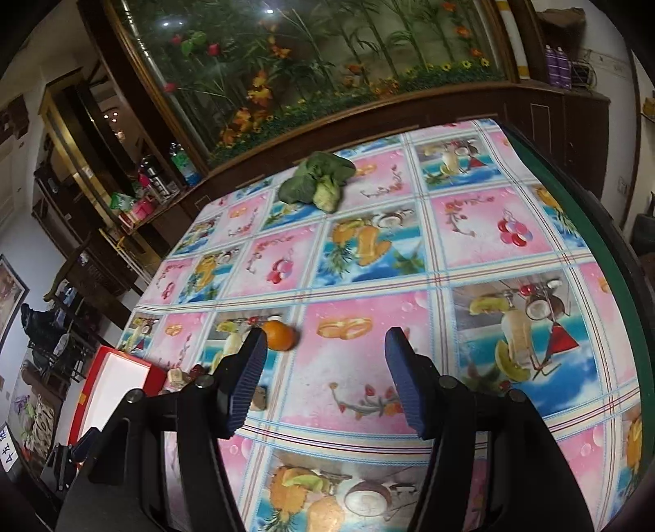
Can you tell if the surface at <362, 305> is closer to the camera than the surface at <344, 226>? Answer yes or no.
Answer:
Yes.
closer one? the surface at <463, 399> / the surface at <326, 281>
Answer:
surface at <463, 399>
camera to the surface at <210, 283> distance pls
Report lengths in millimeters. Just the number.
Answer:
387
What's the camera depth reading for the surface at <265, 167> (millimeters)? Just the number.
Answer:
1247
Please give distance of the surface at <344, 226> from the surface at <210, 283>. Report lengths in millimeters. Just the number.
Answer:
235
